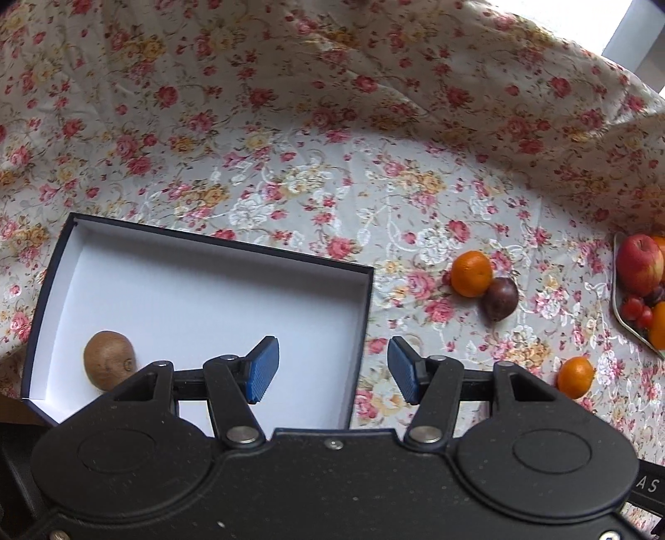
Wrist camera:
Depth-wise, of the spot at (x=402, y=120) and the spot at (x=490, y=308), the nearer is the spot at (x=490, y=308).
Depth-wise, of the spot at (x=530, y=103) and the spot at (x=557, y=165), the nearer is the spot at (x=530, y=103).
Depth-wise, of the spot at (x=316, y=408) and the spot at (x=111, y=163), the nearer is the spot at (x=316, y=408).
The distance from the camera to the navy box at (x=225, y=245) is 24 centimetres.
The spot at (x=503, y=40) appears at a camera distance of 22 centimetres.
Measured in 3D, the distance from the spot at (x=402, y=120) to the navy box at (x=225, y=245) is 25 centimetres.
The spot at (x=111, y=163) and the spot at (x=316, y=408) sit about 34 centimetres from each other.
